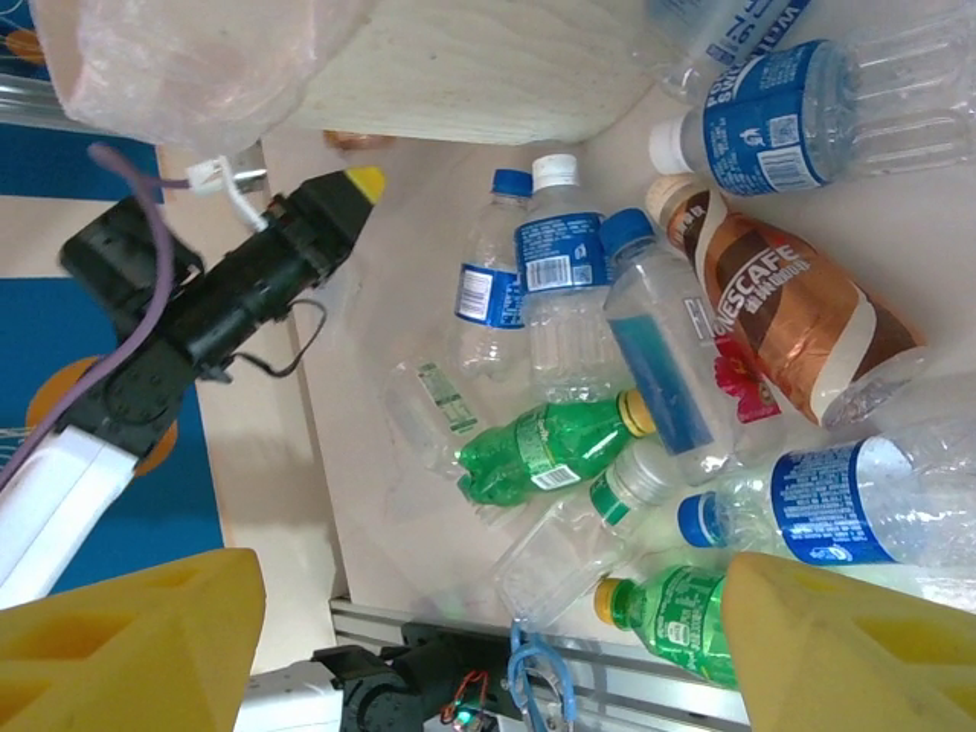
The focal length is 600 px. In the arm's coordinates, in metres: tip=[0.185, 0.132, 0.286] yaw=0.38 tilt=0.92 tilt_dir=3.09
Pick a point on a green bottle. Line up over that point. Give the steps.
Green bottle: at (557, 446)
Going straight down, the gripper lands at: (959, 392)
Gap right in the image ≈ -0.200 m
Gap up in the image ≈ -0.058 m
Image right, in the arm's axes = (cos(yaw), sin(yaw)) = (cos(0.38), sin(0.38)) = (0.929, 0.371)
Image up, in the arm's axes = (-sin(yaw), cos(yaw)) = (-0.371, 0.929)
Move = gap right × image right + gap up × image up = -0.200 × (0.929, 0.371) + (-0.058) × (-0.371, 0.929) = (-0.164, -0.128) m
New position = tip + move = (0.185, 0.132) + (-0.164, -0.128) = (0.021, 0.004) m
Length of the move = √((-0.164)² + (-0.128)²) = 0.208 m
Lined up to begin with (within 0.02 m)? 0.208 ≥ 0.02, so no
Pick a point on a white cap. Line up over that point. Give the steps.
White cap: at (668, 160)
Going straight down, the gripper lands at: (959, 392)
Gap right in the image ≈ -0.127 m
Gap up in the image ≈ 0.114 m
Image right, in the arm's axes = (cos(yaw), sin(yaw)) = (cos(0.38), sin(0.38)) = (0.929, 0.371)
Image up, in the arm's axes = (-sin(yaw), cos(yaw)) = (-0.371, 0.929)
Move = gap right × image right + gap up × image up = -0.127 × (0.929, 0.371) + 0.114 × (-0.371, 0.929) = (-0.160, 0.059) m
New position = tip + move = (0.185, 0.132) + (-0.160, 0.059) = (0.025, 0.191) m
Length of the move = √((-0.160)² + 0.059²) = 0.171 m
Lined up to begin with (within 0.02 m)? 0.171 ≥ 0.02, so no
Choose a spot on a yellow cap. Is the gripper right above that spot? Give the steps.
Yellow cap: at (632, 404)
Going straight down, the gripper lands at: (959, 392)
Gap right in the image ≈ -0.159 m
Gap up in the image ≈ -0.027 m
Image right, in the arm's axes = (cos(yaw), sin(yaw)) = (cos(0.38), sin(0.38)) = (0.929, 0.371)
Image up, in the arm's axes = (-sin(yaw), cos(yaw)) = (-0.371, 0.929)
Move = gap right × image right + gap up × image up = -0.159 × (0.929, 0.371) + (-0.027) × (-0.371, 0.929) = (-0.138, -0.084) m
New position = tip + move = (0.185, 0.132) + (-0.138, -0.084) = (0.047, 0.048) m
Length of the move = √((-0.138)² + (-0.084)²) = 0.162 m
Lined up (within 0.02 m)? 0.162 ≥ 0.02, so no
